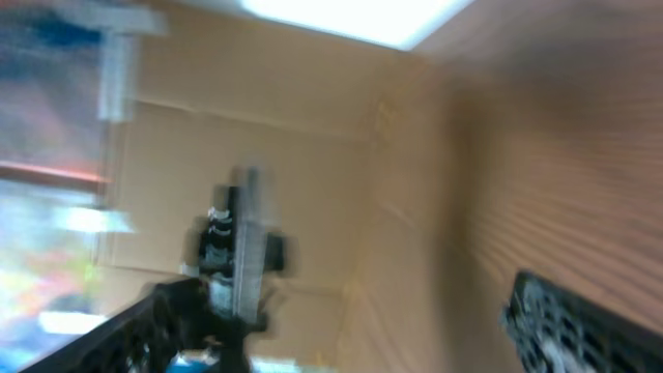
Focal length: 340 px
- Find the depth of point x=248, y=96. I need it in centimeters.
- The depth is 74.8 centimeters.
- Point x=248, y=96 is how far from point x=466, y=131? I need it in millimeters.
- Estimated: 504 millimeters.
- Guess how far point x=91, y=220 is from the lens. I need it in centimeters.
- Somewhere near 74.1 centimeters.
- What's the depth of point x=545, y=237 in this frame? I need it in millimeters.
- 265 millimeters, roughly.
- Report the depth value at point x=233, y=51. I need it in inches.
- About 28.8 inches from the camera.
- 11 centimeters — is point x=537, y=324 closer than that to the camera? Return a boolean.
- True
